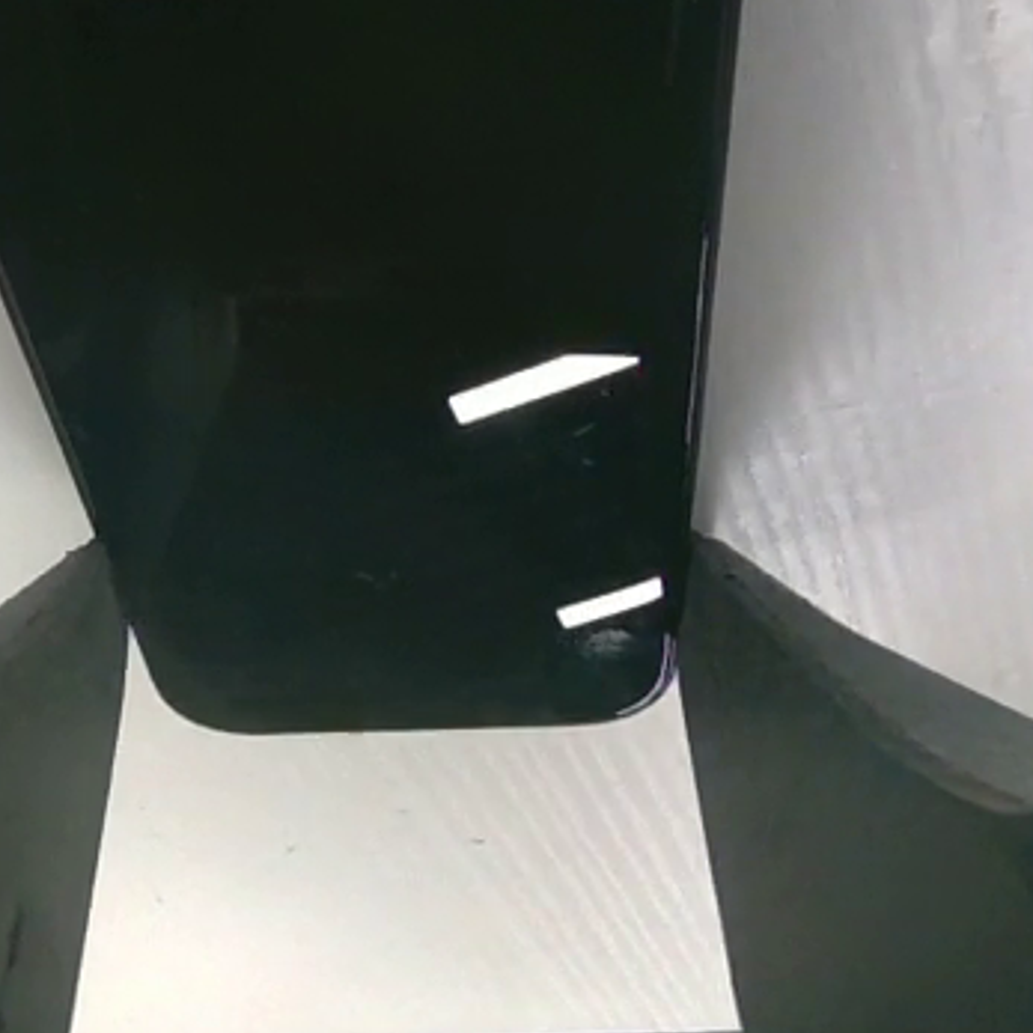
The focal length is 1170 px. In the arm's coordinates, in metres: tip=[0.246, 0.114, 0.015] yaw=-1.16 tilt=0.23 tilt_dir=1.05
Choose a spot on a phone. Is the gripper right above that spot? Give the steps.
Phone: pixel (314, 7)
Going straight down, the gripper lands at: (403, 560)
Offset right in the image ~ -0.006 m
Offset up in the image ~ 0.074 m
Image right, in the arm's axes = (cos(yaw), sin(yaw)) = (cos(-1.16), sin(-1.16)) = (0.399, -0.917)
Image up, in the arm's axes = (-sin(yaw), cos(yaw)) = (0.917, 0.399)
Move = offset right * image right + offset up * image up = -0.006 * (0.399, -0.917) + 0.074 * (0.917, 0.399) = (0.065, 0.035) m
New position = tip + move = (0.246, 0.114) + (0.065, 0.035) = (0.311, 0.149) m
Length of the move = sqrt(0.065**2 + 0.035**2) = 0.074 m
Lined up (within 0.02 m)? 0.074 >= 0.02, so no
